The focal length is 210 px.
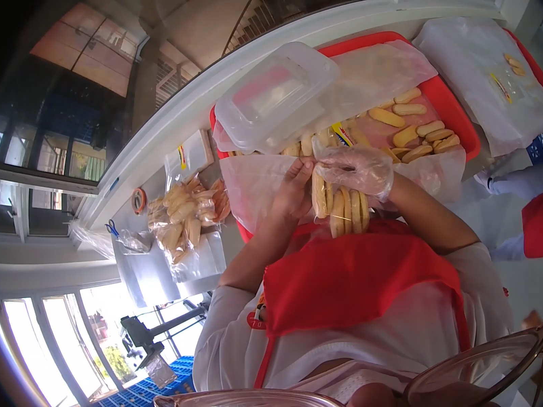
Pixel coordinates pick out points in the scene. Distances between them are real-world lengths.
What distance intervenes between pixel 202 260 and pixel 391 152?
621 mm

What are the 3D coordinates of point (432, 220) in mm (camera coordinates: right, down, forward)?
(254, 28, 258)

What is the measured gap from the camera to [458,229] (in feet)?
0.770

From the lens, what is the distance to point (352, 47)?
410 millimetres

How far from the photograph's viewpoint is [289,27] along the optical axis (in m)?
0.436

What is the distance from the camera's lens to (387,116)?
442mm

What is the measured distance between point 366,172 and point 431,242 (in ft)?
0.526

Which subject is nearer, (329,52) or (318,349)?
(318,349)

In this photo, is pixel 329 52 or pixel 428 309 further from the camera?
pixel 329 52

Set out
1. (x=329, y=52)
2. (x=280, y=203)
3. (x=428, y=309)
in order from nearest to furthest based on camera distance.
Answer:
(x=428, y=309)
(x=280, y=203)
(x=329, y=52)

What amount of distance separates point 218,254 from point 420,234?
0.536 meters

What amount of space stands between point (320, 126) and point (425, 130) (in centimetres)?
27.5

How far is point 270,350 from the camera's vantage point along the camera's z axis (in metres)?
0.182

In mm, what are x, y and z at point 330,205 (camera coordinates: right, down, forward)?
(94, 3, 328)

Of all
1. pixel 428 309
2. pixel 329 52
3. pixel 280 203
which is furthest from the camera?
pixel 329 52

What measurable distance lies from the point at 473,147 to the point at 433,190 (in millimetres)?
162

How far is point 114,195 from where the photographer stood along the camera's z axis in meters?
0.785

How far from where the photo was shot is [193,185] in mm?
625

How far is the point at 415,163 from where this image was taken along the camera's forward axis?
0.320 metres

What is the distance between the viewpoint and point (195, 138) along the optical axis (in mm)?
639

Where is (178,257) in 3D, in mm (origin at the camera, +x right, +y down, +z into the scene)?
(-310, 174, 618)

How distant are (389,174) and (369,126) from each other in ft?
0.860

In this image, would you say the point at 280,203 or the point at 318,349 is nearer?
the point at 318,349
